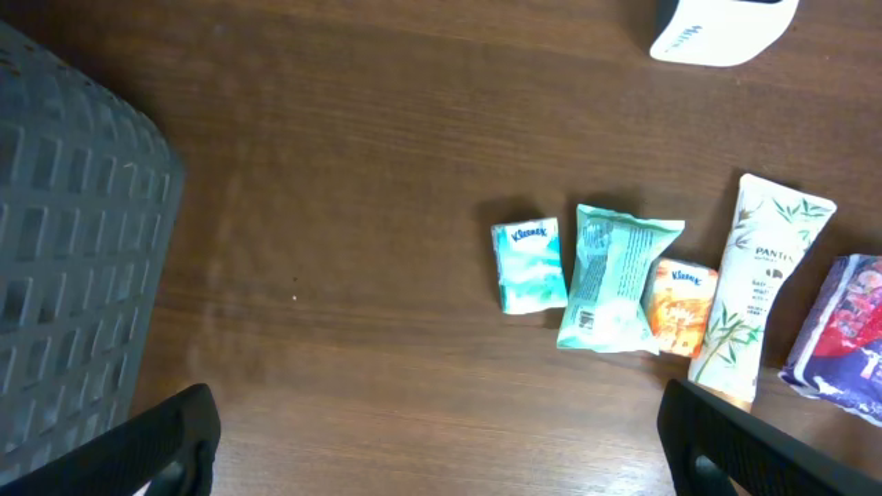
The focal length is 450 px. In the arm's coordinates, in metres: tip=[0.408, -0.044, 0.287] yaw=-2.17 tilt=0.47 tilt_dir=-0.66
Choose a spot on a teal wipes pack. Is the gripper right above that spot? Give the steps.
Teal wipes pack: at (616, 276)
Going straight down, the gripper lands at: (430, 292)
Gap right in the image: about 0.148 m
Gap up in the image: about 0.016 m
Image right, in the arm's axes = (cos(yaw), sin(yaw)) = (cos(-2.17), sin(-2.17)) = (-0.564, -0.826)
Image up, in the arm's axes = (-sin(yaw), cos(yaw)) = (0.826, -0.564)
Move = gap right * image right + gap up * image up = 0.148 * (-0.564, -0.826) + 0.016 * (0.826, -0.564) = (-0.070, -0.131) m
Target = tip + move = (0.408, -0.044) + (-0.070, -0.131) = (0.338, -0.175) m
Length of the move = sqrt((-0.070)^2 + (-0.131)^2) = 0.149 m
Lined up (within 0.02 m)? 0.149 >= 0.02, so no
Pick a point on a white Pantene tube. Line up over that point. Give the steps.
White Pantene tube: at (757, 281)
Going straight down, the gripper lands at: (430, 292)
Gap right in the image: about 0.265 m
Gap up in the image: about 0.013 m
Image right, in the arm's axes = (cos(yaw), sin(yaw)) = (cos(-2.17), sin(-2.17)) = (-0.564, -0.826)
Image up, in the arm's axes = (-sin(yaw), cos(yaw)) = (0.826, -0.564)
Move = gap right * image right + gap up * image up = 0.265 * (-0.564, -0.826) + 0.013 * (0.826, -0.564) = (-0.139, -0.226) m
Target = tip + move = (0.408, -0.044) + (-0.139, -0.226) = (0.269, -0.270) m
Length of the move = sqrt((-0.139)^2 + (-0.226)^2) = 0.265 m
Lined up to begin with (within 0.02 m)? 0.265 >= 0.02, so no
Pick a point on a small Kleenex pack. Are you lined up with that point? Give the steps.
Small Kleenex pack: at (531, 266)
Going straight down, the gripper lands at: (430, 292)
Gap right in the image: about 0.081 m
Gap up in the image: about 0.024 m
Image right, in the arm's axes = (cos(yaw), sin(yaw)) = (cos(-2.17), sin(-2.17)) = (-0.564, -0.826)
Image up, in the arm's axes = (-sin(yaw), cos(yaw)) = (0.826, -0.564)
Move = gap right * image right + gap up * image up = 0.081 * (-0.564, -0.826) + 0.024 * (0.826, -0.564) = (-0.026, -0.080) m
Target = tip + move = (0.408, -0.044) + (-0.026, -0.080) = (0.382, -0.124) m
Length of the move = sqrt((-0.026)^2 + (-0.080)^2) = 0.084 m
Lined up (within 0.02 m)? 0.084 >= 0.02, so no
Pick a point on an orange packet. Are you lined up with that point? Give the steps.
Orange packet: at (681, 306)
Going straight down, the gripper lands at: (430, 292)
Gap right in the image: about 0.211 m
Gap up in the image: about -0.010 m
Image right, in the arm's axes = (cos(yaw), sin(yaw)) = (cos(-2.17), sin(-2.17)) = (-0.564, -0.826)
Image up, in the arm's axes = (-sin(yaw), cos(yaw)) = (0.826, -0.564)
Move = gap right * image right + gap up * image up = 0.211 * (-0.564, -0.826) + (-0.010) * (0.826, -0.564) = (-0.127, -0.169) m
Target = tip + move = (0.408, -0.044) + (-0.127, -0.169) = (0.281, -0.213) m
Length of the move = sqrt((-0.127)^2 + (-0.169)^2) = 0.211 m
Lined up (within 0.02 m)? 0.211 >= 0.02, so no
